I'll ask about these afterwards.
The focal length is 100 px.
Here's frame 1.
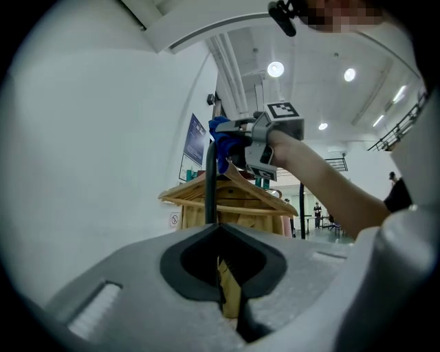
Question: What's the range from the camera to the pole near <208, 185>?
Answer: Somewhere near 21.1 cm.

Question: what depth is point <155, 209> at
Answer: 55.4 cm.

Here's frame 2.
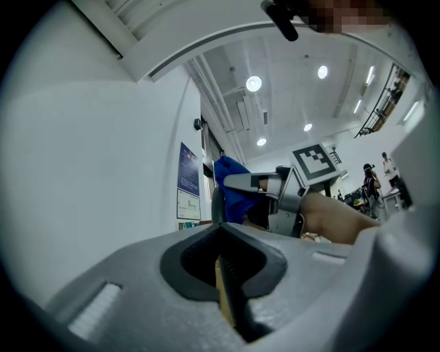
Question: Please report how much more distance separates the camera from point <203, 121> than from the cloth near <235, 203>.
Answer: It's 300.7 cm deeper.

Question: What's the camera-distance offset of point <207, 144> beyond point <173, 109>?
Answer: Estimated 182.5 cm.

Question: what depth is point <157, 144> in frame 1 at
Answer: About 58.0 cm from the camera.

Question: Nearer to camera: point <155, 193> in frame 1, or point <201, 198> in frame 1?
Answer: Point <201, 198> in frame 1, it seems.

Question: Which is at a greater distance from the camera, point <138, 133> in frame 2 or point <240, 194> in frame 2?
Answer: Point <138, 133> in frame 2 is the farther one.

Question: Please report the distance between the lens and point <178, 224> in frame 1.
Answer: It's roughly 48.1 cm from the lens.

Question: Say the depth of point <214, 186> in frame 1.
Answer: Close to 21.2 cm.

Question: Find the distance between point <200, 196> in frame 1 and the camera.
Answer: 43.7 cm, roughly.

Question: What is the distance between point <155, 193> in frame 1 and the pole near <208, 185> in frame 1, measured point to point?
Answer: About 51.4 cm.

